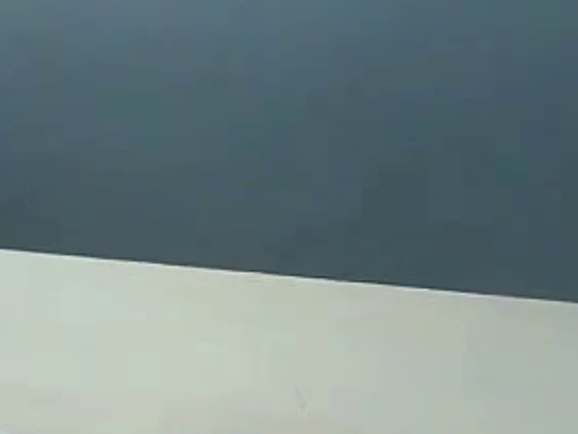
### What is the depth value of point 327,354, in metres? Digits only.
0.683

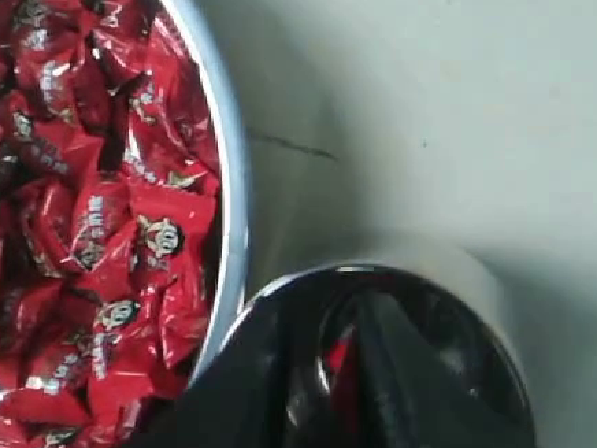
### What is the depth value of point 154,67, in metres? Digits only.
0.206

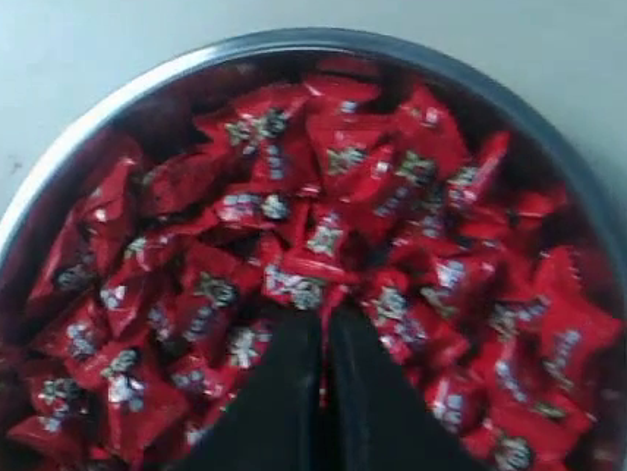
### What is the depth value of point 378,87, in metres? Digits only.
0.254

